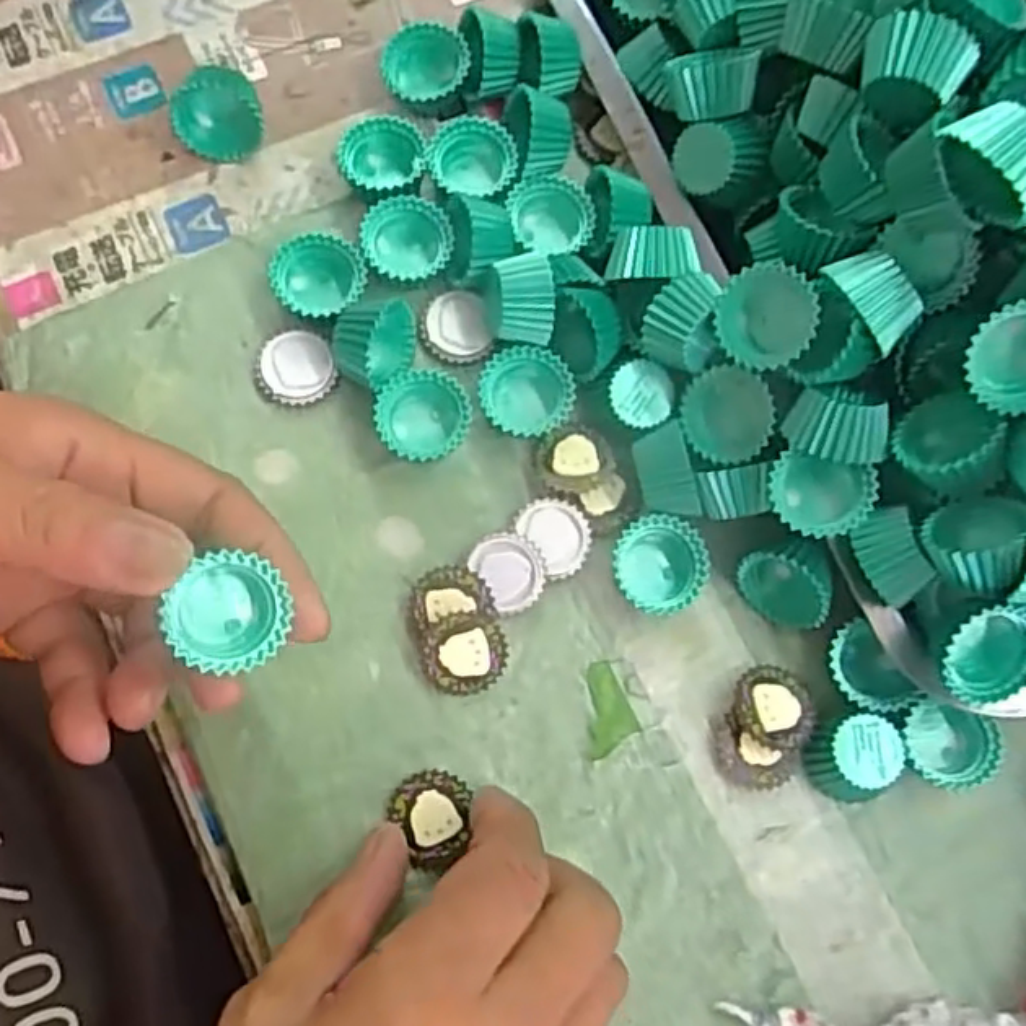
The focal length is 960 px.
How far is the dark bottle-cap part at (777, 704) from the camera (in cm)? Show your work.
Endpoints: (772, 666), (773, 749)
True size ≈ 2.8 cm
Size in the image = sqrt((773 - 772)^2 + (749 - 666)^2) = 83 px
Distance = focal length * true size / size in the image = 960 * 2.8 / 83 = 32.4 cm
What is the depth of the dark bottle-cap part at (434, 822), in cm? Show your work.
Endpoints: (434, 768), (434, 874)
True size ≈ 3.4 cm
Size in the image = 874 - 768 = 106 px
Distance = focal length * true size / size in the image = 960 * 3.4 / 106 = 30.8 cm
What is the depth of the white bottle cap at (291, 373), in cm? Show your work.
Endpoints: (254, 374), (338, 374)
True size ≈ 2.9 cm
Size in the image = 338 - 254 = 84 px
Distance = focal length * true size / size in the image = 960 * 2.9 / 84 = 33.1 cm
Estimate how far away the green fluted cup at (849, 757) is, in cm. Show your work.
Endpoints: (802, 759), (908, 759)
True size ≈ 3.4 cm
Size in the image = 908 - 802 = 106 px
Distance = focal length * true size / size in the image = 960 * 3.4 / 106 = 30.8 cm
